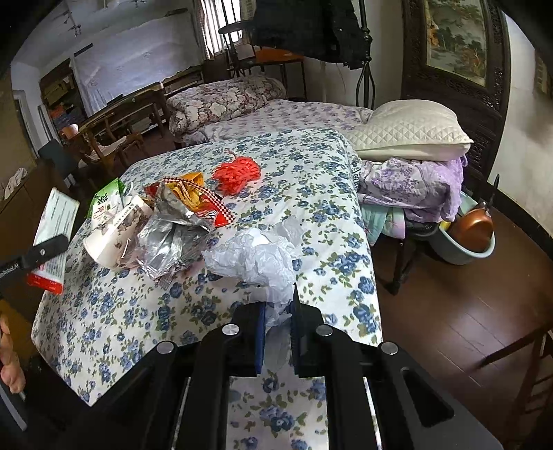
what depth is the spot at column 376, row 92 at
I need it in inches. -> 40.2 inches
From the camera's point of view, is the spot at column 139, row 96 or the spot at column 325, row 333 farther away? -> the spot at column 139, row 96
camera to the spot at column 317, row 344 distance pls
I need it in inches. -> 2.9 inches
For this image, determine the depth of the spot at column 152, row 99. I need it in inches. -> 55.0 inches
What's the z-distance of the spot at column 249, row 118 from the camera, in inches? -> 45.8 inches
